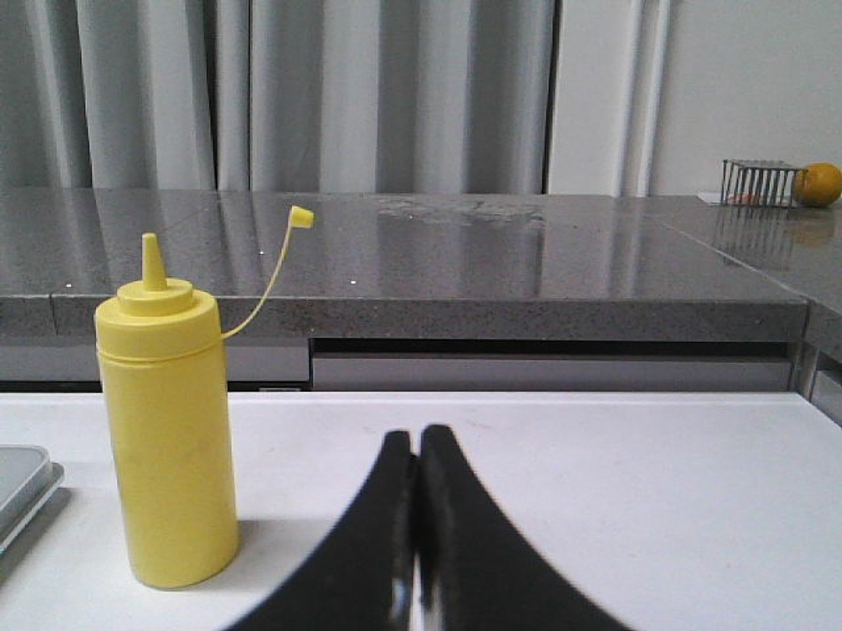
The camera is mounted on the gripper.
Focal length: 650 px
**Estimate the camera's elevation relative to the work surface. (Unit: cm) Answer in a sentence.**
The camera is at 27.3 centimetres.

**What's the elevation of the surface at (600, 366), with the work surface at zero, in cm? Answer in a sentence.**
Its height is 2.4 centimetres.

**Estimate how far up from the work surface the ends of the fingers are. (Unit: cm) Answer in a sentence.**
I'd estimate 20.6 centimetres.

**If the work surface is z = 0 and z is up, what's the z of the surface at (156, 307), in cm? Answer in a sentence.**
Its height is 16.6 centimetres.

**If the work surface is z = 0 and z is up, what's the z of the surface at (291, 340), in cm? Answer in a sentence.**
Its height is 4.9 centimetres.

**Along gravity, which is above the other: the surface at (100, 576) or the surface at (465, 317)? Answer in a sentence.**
It's the surface at (465, 317).

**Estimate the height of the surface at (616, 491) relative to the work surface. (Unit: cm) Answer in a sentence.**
Its height is 0.0 centimetres.

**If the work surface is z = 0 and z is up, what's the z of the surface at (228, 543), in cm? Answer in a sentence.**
It's 1.5 centimetres up.

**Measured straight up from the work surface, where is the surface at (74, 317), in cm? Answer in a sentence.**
It's 7.6 centimetres up.

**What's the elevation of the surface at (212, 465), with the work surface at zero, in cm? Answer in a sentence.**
It's 7.4 centimetres up.

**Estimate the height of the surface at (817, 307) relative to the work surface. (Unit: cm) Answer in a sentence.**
It's 9.1 centimetres up.

